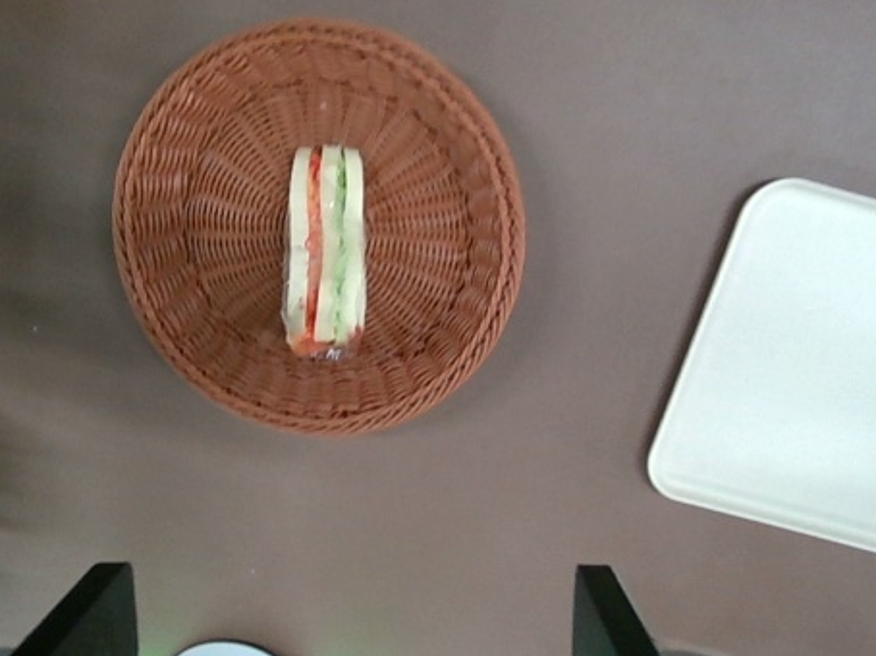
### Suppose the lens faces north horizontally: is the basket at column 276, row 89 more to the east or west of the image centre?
West

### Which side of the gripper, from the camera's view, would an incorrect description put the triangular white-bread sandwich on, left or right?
Right

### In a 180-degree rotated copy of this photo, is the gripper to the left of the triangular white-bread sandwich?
Yes

